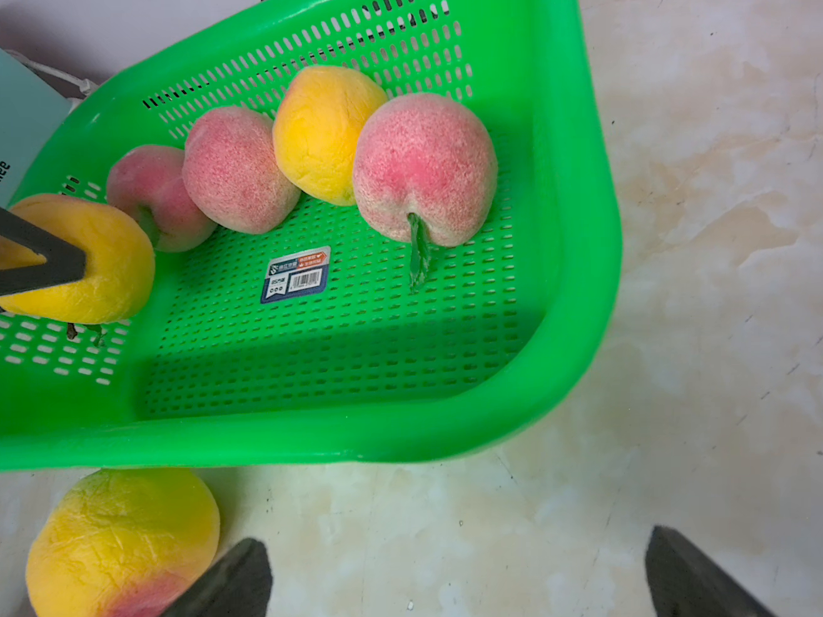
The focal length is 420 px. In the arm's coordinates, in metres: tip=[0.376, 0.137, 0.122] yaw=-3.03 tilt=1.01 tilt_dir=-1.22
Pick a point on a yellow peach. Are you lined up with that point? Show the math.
Yellow peach: pixel (90, 267)
Where the gripper would land, going straight down: (544, 566)
Offset right in the image ≈ -0.230 m
Offset up in the image ≈ 0.136 m
Image right, in the arm's axes = (cos(yaw), sin(yaw)) = (cos(-3.03), sin(-3.03)) = (-0.994, -0.111)
Image up, in the arm's axes = (-sin(yaw), cos(yaw)) = (0.111, -0.994)
Move = offset right × image right + offset up × image up = -0.230 × (-0.994, -0.111) + 0.136 × (0.111, -0.994) = (0.244, -0.110) m
New position = tip + move = (0.376, 0.137) + (0.244, -0.110) = (0.620, 0.027) m
Length of the move = √(0.244² + (-0.110)²) = 0.268 m
Lined up (within 0.02 m)? 0.268 ≥ 0.02, so no
